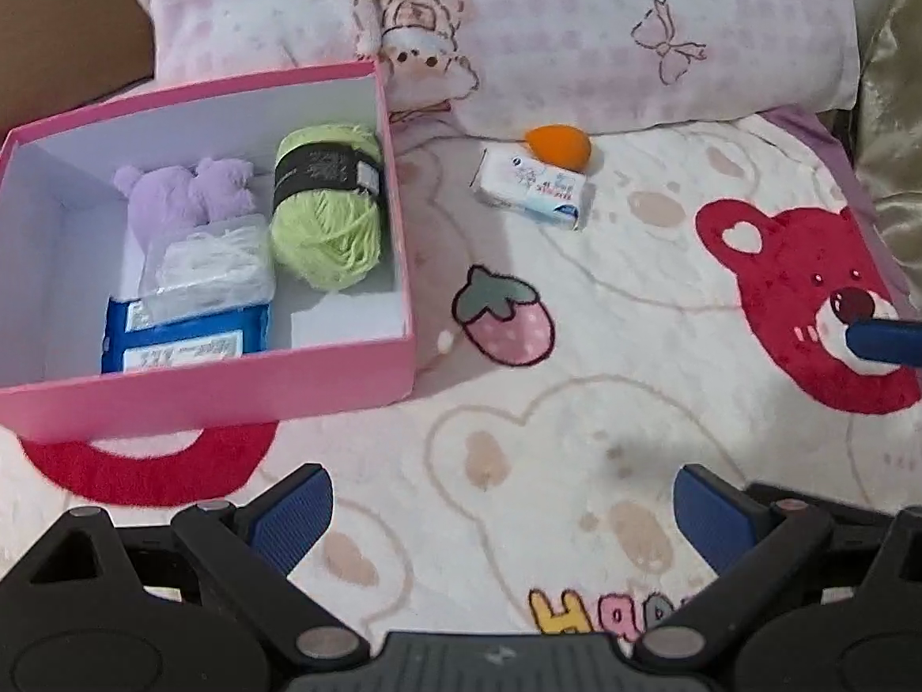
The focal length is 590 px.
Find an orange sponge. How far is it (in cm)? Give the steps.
Pixel: (558, 145)
Edges: (524, 134), (591, 154)
Span in the image = √((591 − 524)² + (154 − 134)²) = 70 px
Actual span ≈ 5.7 cm
Distance from the camera = focal length × actual span ÷ span in the image = 590 × 5.7 ÷ 70 = 48.0 cm
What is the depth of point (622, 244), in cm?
45.8
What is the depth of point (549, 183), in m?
0.45
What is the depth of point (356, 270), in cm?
37.1
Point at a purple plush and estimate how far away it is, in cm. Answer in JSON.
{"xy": [190, 194], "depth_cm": 38.6}
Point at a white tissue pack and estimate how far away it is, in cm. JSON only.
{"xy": [532, 188], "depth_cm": 44.6}
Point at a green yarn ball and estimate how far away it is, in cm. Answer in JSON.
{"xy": [329, 218], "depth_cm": 35.6}
